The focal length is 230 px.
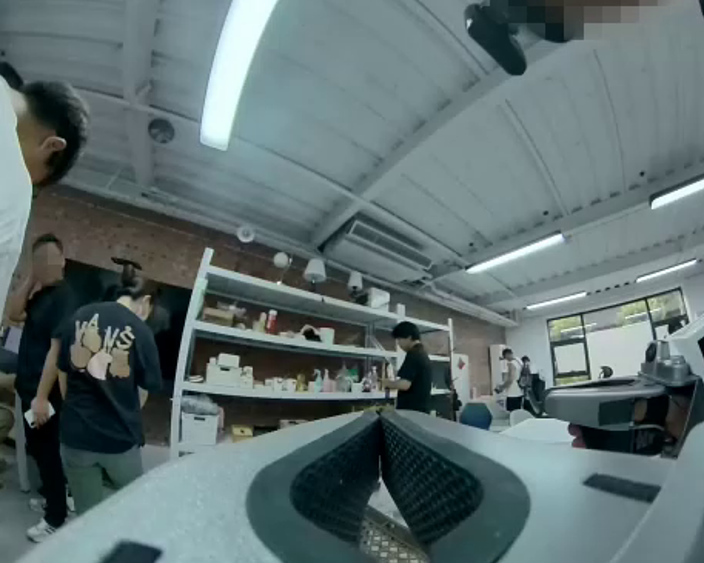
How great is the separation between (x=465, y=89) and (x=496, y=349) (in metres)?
5.030

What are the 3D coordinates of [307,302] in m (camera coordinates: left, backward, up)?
(0.413, -2.134, -0.190)

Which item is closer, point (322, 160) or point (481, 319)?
point (322, 160)

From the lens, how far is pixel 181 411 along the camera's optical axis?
1211 mm

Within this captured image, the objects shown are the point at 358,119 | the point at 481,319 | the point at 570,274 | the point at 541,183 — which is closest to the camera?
the point at 358,119

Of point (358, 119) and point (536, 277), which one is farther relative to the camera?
point (536, 277)

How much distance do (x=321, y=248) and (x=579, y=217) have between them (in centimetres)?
303.9

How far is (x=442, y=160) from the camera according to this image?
174.7 cm

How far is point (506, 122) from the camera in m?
1.304

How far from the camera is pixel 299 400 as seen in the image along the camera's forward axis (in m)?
2.173

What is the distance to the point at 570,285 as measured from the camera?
123.16 inches

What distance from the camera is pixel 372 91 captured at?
1.294 m

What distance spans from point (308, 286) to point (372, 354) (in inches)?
42.46

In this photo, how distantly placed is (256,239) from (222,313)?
105.7cm

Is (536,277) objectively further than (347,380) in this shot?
Yes

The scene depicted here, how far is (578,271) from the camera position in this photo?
302.2 centimetres

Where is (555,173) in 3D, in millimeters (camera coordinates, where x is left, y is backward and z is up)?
(-1785, -1555, 1007)

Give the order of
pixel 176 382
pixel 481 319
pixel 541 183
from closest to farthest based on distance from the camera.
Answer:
pixel 176 382 → pixel 541 183 → pixel 481 319

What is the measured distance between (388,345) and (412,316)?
730 millimetres

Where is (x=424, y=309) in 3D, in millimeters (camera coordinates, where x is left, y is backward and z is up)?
(-1210, -3757, -474)

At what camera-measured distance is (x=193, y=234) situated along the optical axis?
2116 millimetres

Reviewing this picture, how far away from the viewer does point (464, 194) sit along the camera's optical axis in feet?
6.759

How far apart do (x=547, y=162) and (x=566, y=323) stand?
5.031m
